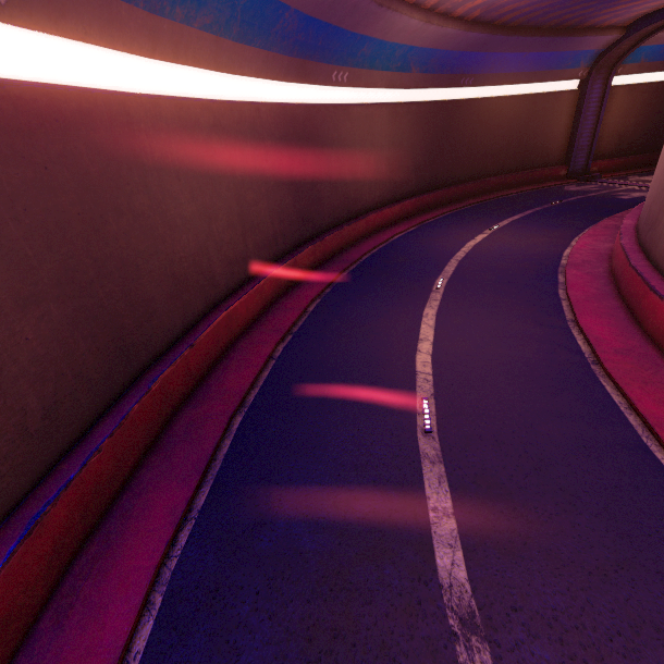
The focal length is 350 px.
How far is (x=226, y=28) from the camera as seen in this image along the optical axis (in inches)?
411

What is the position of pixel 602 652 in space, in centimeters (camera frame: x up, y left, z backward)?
(-433, -365, -487)

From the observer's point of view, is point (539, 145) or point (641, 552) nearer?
point (641, 552)

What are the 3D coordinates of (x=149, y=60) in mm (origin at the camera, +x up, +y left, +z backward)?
(7246, 4865, -9044)

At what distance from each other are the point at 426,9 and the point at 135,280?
67.0ft

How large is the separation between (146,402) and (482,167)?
33925 mm

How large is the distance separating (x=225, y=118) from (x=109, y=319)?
27.4ft

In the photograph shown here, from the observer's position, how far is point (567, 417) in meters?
8.48

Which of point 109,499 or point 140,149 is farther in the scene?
point 140,149

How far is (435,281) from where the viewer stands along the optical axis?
16.2 metres

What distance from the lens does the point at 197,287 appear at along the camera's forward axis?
1130 centimetres

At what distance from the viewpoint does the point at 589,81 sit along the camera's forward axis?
3108 cm

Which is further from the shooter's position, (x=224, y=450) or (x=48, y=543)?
(x=224, y=450)

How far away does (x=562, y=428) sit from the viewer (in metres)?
8.22

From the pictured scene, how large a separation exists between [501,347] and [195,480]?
9489 millimetres

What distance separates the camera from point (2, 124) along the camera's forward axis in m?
5.66

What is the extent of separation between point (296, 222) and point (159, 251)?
362 inches

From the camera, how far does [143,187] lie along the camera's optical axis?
8.83 metres

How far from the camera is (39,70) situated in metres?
6.57

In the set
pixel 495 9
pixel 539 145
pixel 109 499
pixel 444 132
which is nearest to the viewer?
pixel 109 499

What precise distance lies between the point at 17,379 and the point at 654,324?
51.5ft

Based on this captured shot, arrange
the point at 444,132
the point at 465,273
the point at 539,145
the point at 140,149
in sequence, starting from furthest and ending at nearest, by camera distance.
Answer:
the point at 539,145 → the point at 444,132 → the point at 465,273 → the point at 140,149

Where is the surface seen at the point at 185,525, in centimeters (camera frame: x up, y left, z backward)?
(-379, 289, -688)
